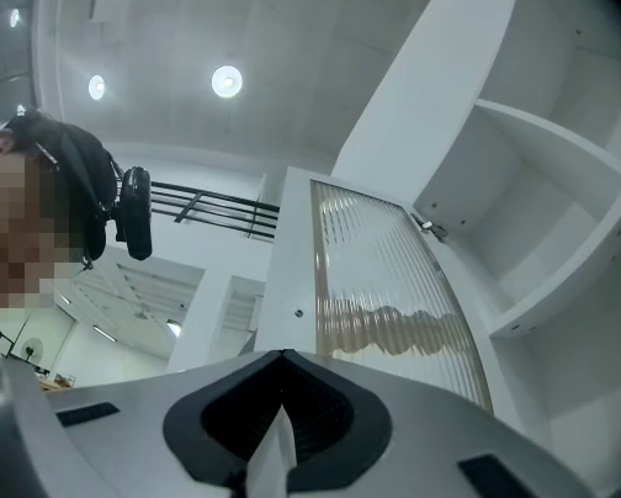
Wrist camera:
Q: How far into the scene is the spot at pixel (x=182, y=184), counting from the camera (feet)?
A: approx. 8.5 ft
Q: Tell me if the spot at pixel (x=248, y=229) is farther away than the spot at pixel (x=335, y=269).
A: yes
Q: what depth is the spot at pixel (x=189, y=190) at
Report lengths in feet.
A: approx. 6.8 ft
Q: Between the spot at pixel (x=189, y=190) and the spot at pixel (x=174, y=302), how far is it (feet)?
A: approx. 5.0 ft
